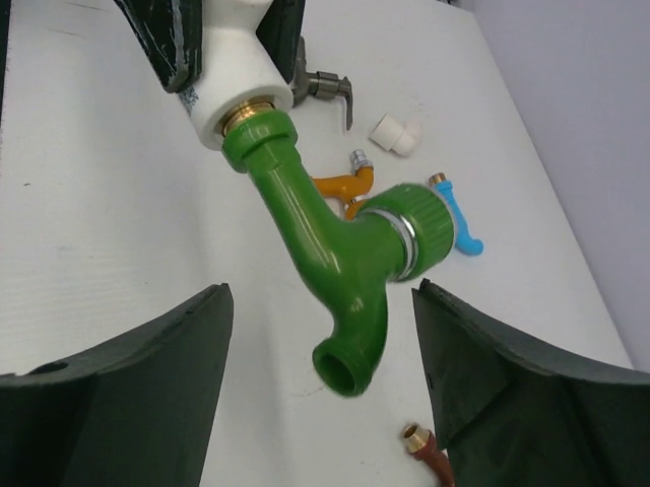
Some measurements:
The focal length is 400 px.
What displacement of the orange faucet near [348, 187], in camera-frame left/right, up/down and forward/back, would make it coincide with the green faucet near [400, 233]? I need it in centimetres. 0.3 centimetres to the right, 5.8 centimetres down and 27.1 centimetres back
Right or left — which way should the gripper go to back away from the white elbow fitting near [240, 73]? Right
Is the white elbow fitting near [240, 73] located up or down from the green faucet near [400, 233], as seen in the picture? Up
